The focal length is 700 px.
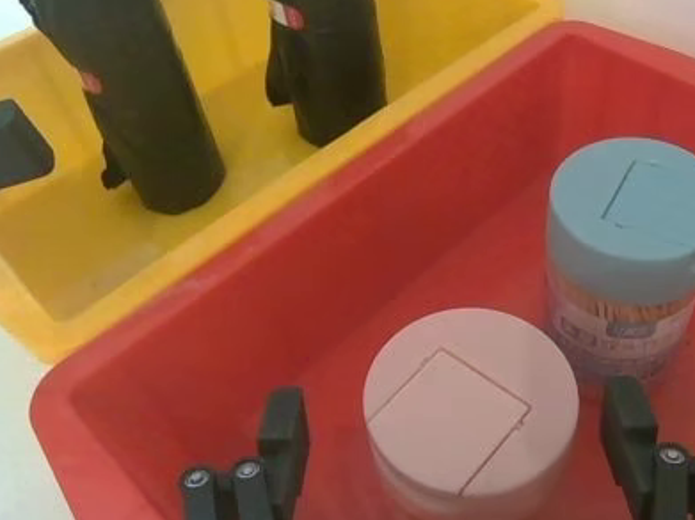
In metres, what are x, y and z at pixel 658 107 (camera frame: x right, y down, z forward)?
(0.115, -0.057, 0.248)

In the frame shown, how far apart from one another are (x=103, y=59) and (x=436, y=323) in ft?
0.559

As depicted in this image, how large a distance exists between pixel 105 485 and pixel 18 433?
11.4cm

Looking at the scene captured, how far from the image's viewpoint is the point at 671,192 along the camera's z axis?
0.601 feet

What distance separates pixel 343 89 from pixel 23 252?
159 millimetres

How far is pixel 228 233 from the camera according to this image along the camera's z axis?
21.9cm

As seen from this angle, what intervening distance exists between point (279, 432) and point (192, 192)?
18.7 cm

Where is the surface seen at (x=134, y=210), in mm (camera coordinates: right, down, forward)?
(-97, -23, 333)

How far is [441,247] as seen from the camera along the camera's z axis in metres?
0.278

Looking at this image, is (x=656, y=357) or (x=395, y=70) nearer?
(x=656, y=357)

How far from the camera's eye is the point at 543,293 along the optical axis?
0.267m

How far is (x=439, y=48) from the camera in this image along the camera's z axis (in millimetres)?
339

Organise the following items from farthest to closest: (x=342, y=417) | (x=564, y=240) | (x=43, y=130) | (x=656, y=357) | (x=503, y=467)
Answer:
(x=43, y=130) → (x=342, y=417) → (x=656, y=357) → (x=564, y=240) → (x=503, y=467)

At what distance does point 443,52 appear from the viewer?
338 mm

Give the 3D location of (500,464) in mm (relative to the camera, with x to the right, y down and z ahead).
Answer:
(32, 43, 142)

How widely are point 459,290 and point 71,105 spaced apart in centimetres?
20.2

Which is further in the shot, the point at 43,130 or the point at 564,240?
the point at 43,130

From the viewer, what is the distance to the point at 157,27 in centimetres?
27.0

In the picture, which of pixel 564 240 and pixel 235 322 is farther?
pixel 235 322

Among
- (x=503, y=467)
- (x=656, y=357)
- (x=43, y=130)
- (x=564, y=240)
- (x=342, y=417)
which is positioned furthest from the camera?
(x=43, y=130)

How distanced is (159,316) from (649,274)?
13.4 centimetres

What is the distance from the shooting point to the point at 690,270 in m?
0.176

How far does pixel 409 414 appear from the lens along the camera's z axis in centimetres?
15.3
